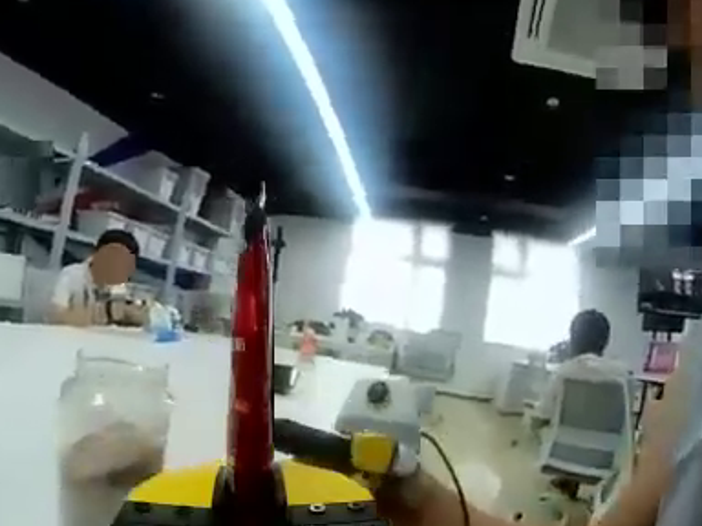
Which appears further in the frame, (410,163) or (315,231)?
(315,231)

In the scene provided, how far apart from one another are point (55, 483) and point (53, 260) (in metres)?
2.459

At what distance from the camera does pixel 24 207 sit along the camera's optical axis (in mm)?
2229

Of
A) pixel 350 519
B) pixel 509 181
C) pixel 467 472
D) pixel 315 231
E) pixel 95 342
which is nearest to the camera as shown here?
pixel 350 519

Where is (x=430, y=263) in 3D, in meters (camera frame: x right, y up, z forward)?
(1.078, -0.003, 5.147)

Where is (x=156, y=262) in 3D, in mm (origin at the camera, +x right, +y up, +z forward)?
(-1833, 25, 3336)

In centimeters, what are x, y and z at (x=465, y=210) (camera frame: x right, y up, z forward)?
(153.4, 68.9, 495.1)

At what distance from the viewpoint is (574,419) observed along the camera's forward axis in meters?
1.441

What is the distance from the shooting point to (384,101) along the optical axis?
9.795 feet

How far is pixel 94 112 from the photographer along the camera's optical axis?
113.99 inches

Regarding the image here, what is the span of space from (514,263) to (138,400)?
5.382m

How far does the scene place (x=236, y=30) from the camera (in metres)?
2.201

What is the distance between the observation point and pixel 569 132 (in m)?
2.829

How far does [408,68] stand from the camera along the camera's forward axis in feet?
8.257

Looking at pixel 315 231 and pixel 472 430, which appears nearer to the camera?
pixel 472 430

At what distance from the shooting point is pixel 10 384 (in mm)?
433

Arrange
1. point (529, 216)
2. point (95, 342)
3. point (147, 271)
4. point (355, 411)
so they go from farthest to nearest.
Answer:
point (529, 216) → point (147, 271) → point (95, 342) → point (355, 411)

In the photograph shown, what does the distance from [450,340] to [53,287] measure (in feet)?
12.875

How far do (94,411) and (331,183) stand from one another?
4.893m

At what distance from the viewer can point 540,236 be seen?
195.53 inches

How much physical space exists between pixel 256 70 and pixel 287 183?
239.0 cm

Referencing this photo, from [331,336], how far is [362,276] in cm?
184.9

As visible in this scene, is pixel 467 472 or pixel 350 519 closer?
pixel 350 519
